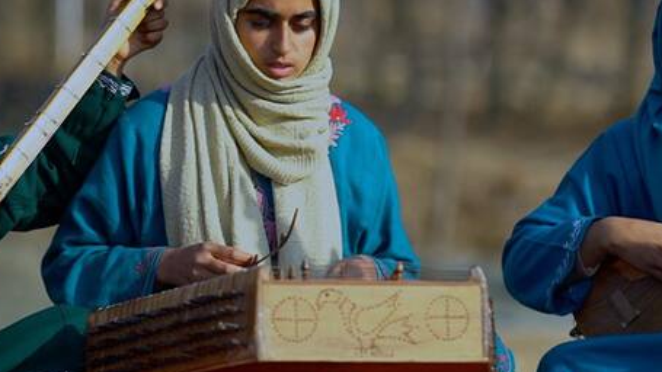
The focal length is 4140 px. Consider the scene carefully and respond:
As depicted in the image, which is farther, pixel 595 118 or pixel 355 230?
pixel 595 118

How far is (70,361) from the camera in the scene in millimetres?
10951

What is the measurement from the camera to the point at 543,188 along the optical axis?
43.0 m

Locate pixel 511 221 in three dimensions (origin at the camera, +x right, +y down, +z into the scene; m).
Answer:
(1.83, 0.36, 42.00)

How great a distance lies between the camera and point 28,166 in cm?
1153

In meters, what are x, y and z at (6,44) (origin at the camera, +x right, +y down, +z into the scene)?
(-4.41, -1.93, 56.26)

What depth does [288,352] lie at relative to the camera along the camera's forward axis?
9.82m

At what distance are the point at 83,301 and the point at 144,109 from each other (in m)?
0.75

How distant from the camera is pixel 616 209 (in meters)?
12.3

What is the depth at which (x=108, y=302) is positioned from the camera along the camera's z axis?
37.4 ft

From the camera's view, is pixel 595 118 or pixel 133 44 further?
pixel 595 118

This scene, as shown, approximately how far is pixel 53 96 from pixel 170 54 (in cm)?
4097

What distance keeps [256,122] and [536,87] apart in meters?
41.4

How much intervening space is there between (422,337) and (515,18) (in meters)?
48.1

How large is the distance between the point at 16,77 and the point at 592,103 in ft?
24.1

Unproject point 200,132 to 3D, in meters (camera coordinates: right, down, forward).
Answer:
(-0.37, -0.15, 11.80)

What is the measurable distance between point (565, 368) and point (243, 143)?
1.17 meters

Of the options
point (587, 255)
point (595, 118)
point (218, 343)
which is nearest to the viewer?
point (218, 343)

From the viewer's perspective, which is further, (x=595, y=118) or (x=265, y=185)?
(x=595, y=118)

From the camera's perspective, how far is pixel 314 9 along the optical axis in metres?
11.8

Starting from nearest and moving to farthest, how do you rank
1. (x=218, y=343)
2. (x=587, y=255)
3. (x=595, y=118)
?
(x=218, y=343) < (x=587, y=255) < (x=595, y=118)

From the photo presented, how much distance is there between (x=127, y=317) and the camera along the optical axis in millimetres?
10459

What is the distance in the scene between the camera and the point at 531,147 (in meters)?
47.5
